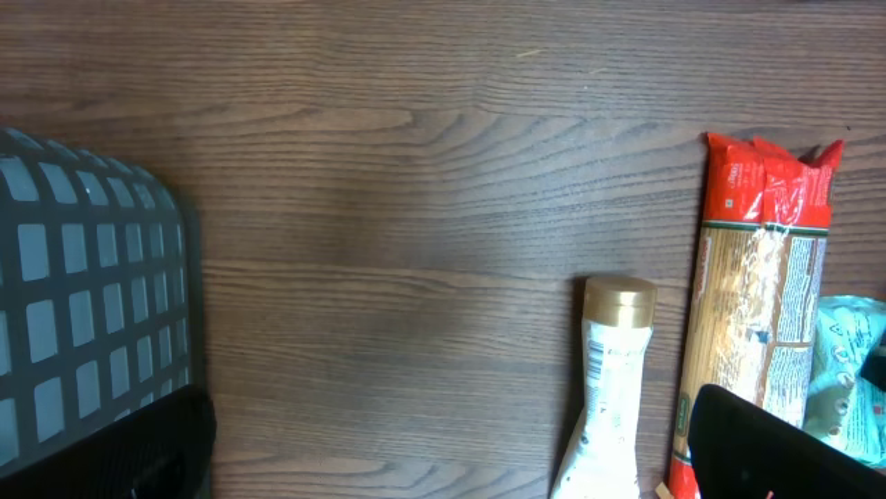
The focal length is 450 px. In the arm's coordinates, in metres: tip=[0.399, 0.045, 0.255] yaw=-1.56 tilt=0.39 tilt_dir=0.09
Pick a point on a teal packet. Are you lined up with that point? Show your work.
Teal packet: at (845, 422)
Where the gripper would land: (454, 271)
Error right in the image ≈ 0.284 m
Error up in the image ≈ -0.101 m
Image right, in the arm's axes = (cos(yaw), sin(yaw)) = (cos(-1.56), sin(-1.56)) = (0.011, -1.000)
Image up, in the arm's axes = (-sin(yaw), cos(yaw)) = (1.000, 0.011)
Move = error right × image right + error up × image up = 0.284 × (0.011, -1.000) + (-0.101) × (1.000, 0.011) = (-0.098, -0.285) m
Goal = tip + move = (0.399, 0.045) + (-0.098, -0.285) = (0.301, -0.240) m
Distance to move = √((-0.098)² + (-0.285)²) = 0.301 m
Lined up (within 0.02 m)? 0.301 ≥ 0.02, so no
